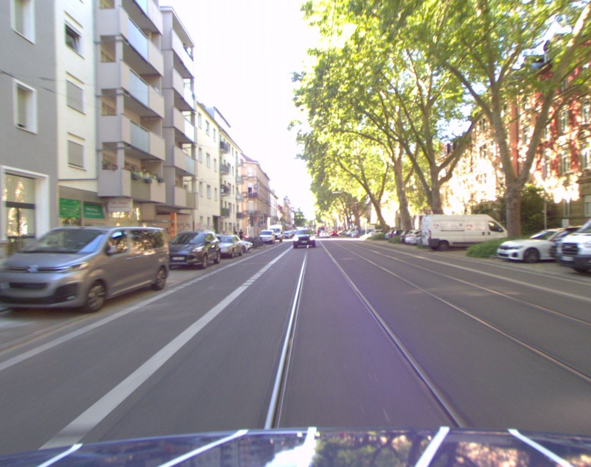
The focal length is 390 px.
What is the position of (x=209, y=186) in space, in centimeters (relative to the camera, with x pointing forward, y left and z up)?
(4205, 908, 500)

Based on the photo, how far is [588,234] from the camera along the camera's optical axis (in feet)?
40.0

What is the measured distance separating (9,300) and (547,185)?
1515 inches

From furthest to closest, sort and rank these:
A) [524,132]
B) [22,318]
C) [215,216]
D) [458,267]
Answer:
[215,216] > [524,132] > [458,267] > [22,318]

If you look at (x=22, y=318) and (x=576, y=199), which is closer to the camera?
(x=22, y=318)

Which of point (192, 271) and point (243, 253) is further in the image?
point (243, 253)

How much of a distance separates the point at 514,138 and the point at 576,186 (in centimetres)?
1057

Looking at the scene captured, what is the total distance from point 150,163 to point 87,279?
19.1 m

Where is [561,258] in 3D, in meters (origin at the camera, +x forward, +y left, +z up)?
(12.20, -8.58, -0.81)

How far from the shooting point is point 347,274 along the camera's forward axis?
13.9m

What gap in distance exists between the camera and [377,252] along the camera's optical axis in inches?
987

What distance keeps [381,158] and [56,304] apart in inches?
2295

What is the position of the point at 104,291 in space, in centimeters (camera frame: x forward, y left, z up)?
(886, 421, -129)

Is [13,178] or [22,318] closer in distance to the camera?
[22,318]

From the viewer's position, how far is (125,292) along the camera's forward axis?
31.5 feet

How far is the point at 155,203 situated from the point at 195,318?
1956 centimetres

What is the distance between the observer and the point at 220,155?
47.1 m

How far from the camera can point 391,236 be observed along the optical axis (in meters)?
42.3

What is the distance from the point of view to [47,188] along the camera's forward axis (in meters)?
16.5

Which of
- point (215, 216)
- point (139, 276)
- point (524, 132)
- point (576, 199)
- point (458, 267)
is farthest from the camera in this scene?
point (215, 216)

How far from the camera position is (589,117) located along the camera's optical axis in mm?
28362

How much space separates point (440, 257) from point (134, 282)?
15888 mm

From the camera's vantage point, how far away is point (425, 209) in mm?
67302
